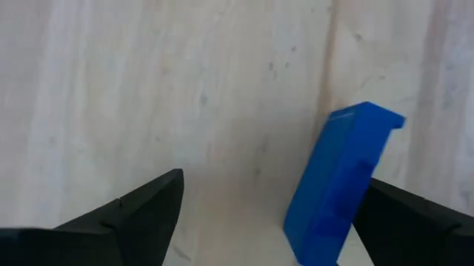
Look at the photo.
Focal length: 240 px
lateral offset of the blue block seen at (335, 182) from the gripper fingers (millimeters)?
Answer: That's 26 mm to the right.
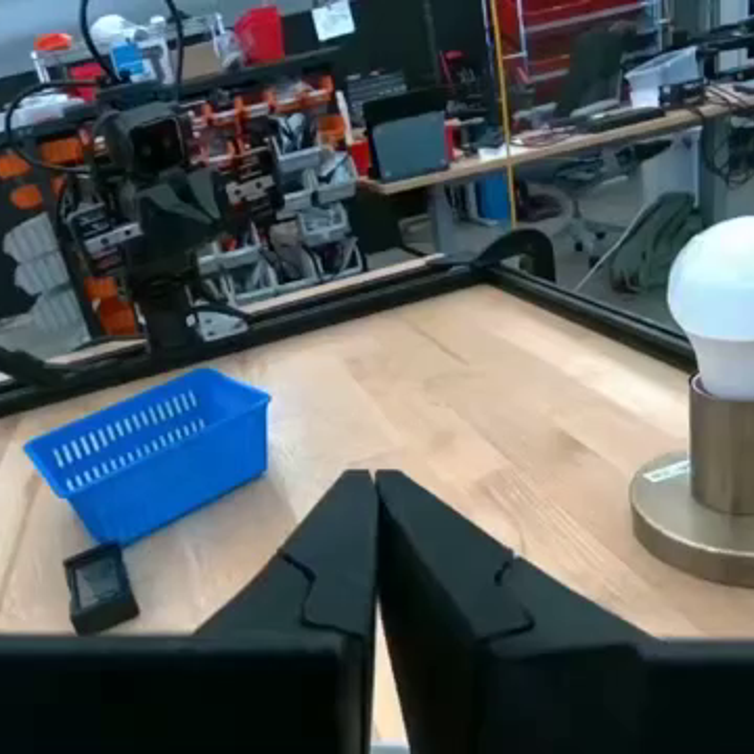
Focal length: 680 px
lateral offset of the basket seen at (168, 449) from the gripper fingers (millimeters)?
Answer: That's 97 mm to the left.
